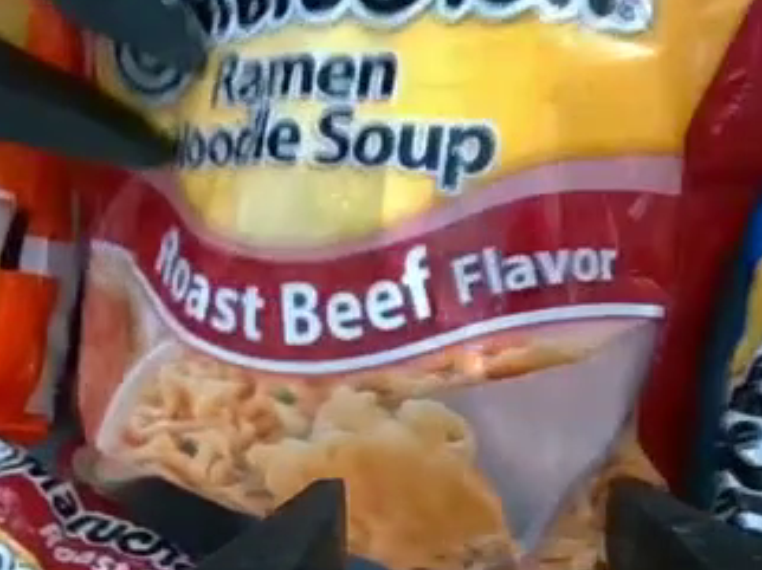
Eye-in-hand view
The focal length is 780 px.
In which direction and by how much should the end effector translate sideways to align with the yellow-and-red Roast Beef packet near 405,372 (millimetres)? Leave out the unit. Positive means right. -13
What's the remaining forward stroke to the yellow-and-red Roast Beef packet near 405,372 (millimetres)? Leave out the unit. 9
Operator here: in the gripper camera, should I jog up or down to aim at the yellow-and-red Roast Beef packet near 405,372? up
